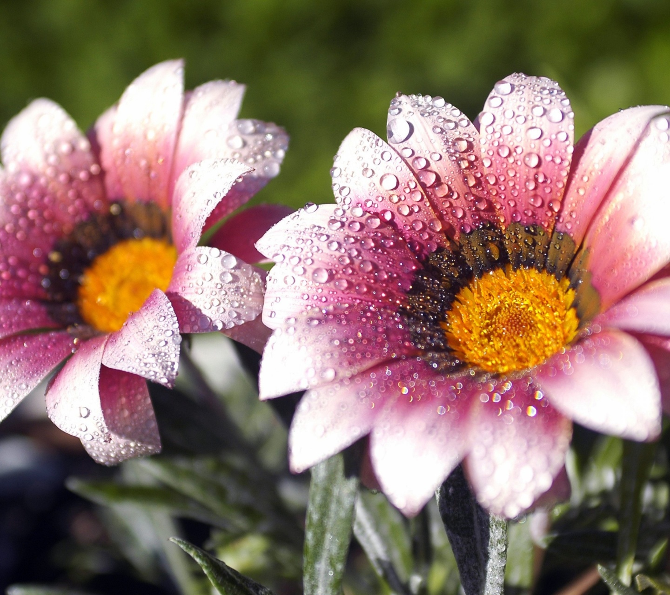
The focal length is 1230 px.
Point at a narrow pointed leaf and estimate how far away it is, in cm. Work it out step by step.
Position in the image: (143, 499)
Edges: (67, 482), (229, 523)
Apparent span = sqrt((229 - 67)^2 + (523 - 482)^2) = 167 px
Real span ≈ 2.9 cm
Distance = focal length * real span / apparent span = 1230 * 2.9 / 167 = 21.4 cm
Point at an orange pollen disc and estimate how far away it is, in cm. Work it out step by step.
Position in the image: (512, 320)
Edges: (447, 336), (572, 304)
Apparent span = sqrt((572 - 447)^2 + (336 - 304)^2) = 129 px
Real span ≈ 1.8 cm
Distance = focal length * real span / apparent span = 1230 * 1.8 / 129 = 17.2 cm
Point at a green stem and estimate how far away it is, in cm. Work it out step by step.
Position in the image: (631, 503)
Edges: (623, 582), (639, 443)
Apparent span = sqrt((639 - 623)^2 + (582 - 443)^2) = 140 px
Real span ≈ 2.1 cm
Distance = focal length * real span / apparent span = 1230 * 2.1 / 140 = 18.4 cm
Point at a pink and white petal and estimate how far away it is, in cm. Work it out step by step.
Position in the image: (333, 263)
Edges: (271, 271), (412, 255)
Apparent span = sqrt((412 - 271)^2 + (271 - 255)^2) = 142 px
Real span ≈ 1.8 cm
Distance = focal length * real span / apparent span = 1230 * 1.8 / 142 = 15.6 cm
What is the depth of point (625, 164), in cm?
15.5
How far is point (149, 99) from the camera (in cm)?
18.7
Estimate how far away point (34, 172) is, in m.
0.20
